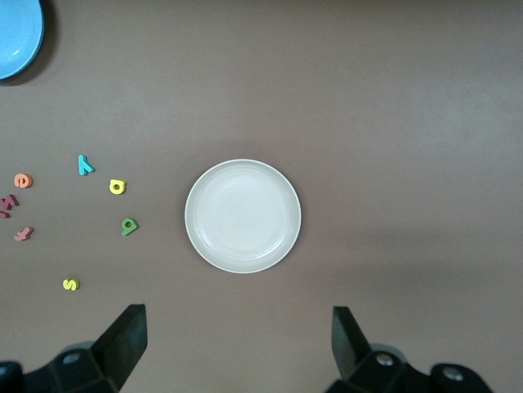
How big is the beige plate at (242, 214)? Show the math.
Real size ≈ 19.9 cm
Edges: (185, 210), (300, 222)
Size in the image = √((300 - 185)² + (222 - 210)²) = 116 px
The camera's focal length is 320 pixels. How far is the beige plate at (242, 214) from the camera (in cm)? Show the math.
Distance = focal length · real size / size in the image = 320 · 19.9 / 116 = 54.9 cm
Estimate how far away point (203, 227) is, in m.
0.56
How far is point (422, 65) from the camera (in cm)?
53.0
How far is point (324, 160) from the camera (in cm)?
55.2
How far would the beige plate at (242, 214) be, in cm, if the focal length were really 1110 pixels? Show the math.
Distance = focal length · real size / size in the image = 1110 · 19.9 / 116 = 190.4 cm
